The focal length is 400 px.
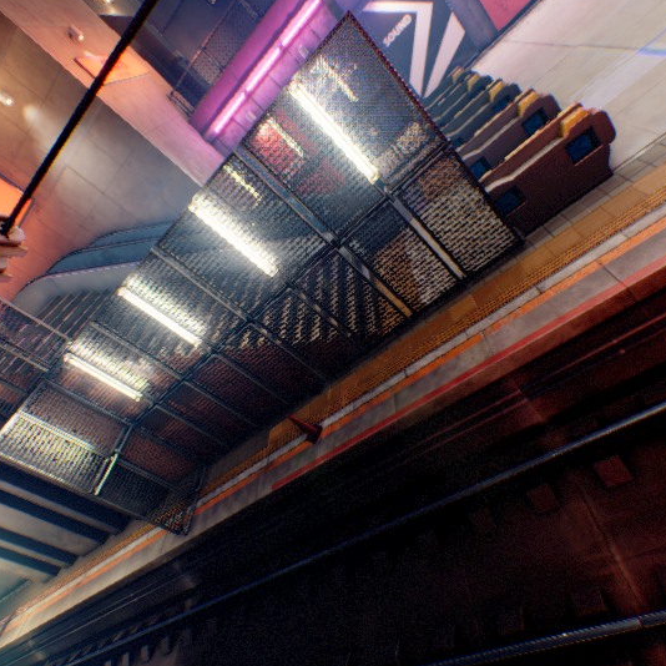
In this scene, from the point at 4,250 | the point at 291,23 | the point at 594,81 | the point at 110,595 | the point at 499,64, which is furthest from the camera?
the point at 291,23

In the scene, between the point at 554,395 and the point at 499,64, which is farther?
the point at 499,64

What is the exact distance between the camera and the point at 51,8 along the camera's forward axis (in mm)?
14578

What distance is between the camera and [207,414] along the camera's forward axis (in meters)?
10.9

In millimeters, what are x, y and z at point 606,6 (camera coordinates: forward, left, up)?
(10950, -7524, 8978)

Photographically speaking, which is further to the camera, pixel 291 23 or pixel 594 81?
pixel 291 23

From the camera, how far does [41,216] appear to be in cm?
1616

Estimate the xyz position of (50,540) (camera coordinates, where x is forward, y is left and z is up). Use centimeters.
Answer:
(1426, 1013, -743)

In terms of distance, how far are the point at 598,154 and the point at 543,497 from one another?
223 inches

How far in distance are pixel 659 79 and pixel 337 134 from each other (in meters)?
6.49

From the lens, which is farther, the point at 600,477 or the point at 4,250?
the point at 600,477

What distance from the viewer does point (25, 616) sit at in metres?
15.8

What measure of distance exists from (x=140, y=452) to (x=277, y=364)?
4.86m

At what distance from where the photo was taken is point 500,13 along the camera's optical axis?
1533 cm

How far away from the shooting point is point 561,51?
11294 millimetres

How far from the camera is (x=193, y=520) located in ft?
34.5

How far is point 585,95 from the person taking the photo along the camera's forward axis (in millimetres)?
9087

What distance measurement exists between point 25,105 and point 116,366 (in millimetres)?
11074

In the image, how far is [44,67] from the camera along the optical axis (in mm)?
13020

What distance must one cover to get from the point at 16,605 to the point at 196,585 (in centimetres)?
1316

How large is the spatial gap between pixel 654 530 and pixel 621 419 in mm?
1327

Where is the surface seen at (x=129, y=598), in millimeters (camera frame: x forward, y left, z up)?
(12214, 6226, -8073)

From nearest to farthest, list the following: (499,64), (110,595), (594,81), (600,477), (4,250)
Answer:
(4,250) < (600,477) < (594,81) < (110,595) < (499,64)
